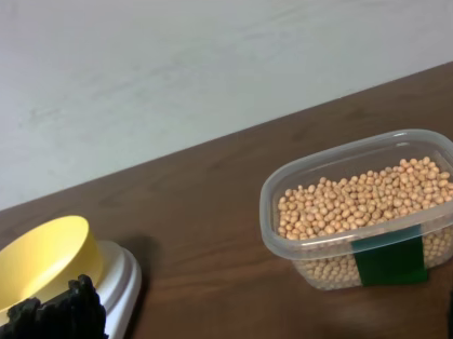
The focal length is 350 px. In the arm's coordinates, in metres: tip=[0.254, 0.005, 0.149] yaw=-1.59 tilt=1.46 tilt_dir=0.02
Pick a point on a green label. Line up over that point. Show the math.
Green label: pixel (390, 263)
Spot straight below the gripper: below the picture
Error right in the picture ~ 0.050 m
Error up in the picture ~ 0.123 m
Picture right, in the arm's axes = (cos(yaw), sin(yaw)) = (cos(-1.59), sin(-1.59)) = (-0.019, -1.000)
Picture up, in the arm's axes = (-sin(yaw), cos(yaw)) = (1.000, -0.019)
Move = error right * picture right + error up * picture up = 0.050 * (-0.019, -1.000) + 0.123 * (1.000, -0.019) = (0.122, -0.052) m
Goal = tip + move = (0.254, 0.005) + (0.122, -0.052) = (0.376, -0.047) m
Distance to move = sqrt(0.122**2 + (-0.052)**2) = 0.133 m
Lined up before moving (within 0.02 m)? 0.133 >= 0.02, so no
